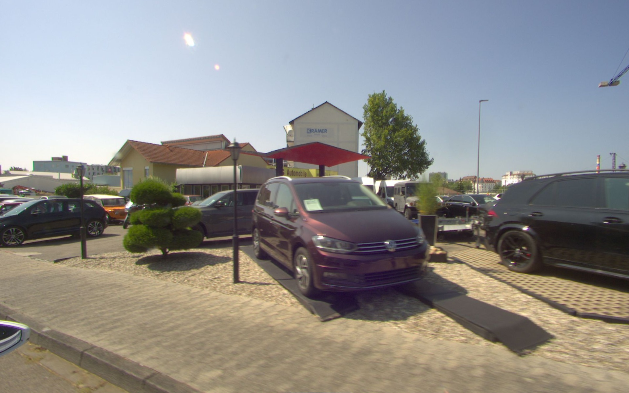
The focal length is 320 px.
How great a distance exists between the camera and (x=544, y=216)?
18.3 feet

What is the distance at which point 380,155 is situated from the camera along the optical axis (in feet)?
158

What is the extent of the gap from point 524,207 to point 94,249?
37.7 ft

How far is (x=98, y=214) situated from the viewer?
1334 cm

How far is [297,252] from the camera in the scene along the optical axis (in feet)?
15.4

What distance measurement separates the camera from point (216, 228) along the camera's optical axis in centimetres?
1019

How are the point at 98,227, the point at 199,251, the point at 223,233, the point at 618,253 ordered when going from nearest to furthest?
1. the point at 618,253
2. the point at 199,251
3. the point at 223,233
4. the point at 98,227

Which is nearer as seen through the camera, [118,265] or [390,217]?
[390,217]

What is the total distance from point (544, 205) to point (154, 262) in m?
7.58

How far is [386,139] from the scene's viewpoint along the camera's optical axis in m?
47.1

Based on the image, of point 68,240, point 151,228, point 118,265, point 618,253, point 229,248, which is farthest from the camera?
point 68,240

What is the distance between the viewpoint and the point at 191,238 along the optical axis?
6.80 meters

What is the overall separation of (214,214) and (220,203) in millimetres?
384

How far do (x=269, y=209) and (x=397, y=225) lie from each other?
2449 millimetres

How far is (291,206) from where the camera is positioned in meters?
4.79

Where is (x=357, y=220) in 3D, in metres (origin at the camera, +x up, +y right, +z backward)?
(-0.22, 0.57, -4.24)

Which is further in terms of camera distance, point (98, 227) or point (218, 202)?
point (98, 227)

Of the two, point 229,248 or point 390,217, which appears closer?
point 390,217

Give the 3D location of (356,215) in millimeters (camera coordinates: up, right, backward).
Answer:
(-176, 573, -4443)

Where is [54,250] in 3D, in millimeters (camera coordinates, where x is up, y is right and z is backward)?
(-1415, -7984, -9866)

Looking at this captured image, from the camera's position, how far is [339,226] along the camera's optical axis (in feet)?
13.6

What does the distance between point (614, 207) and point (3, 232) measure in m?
16.0

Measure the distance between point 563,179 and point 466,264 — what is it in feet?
6.93
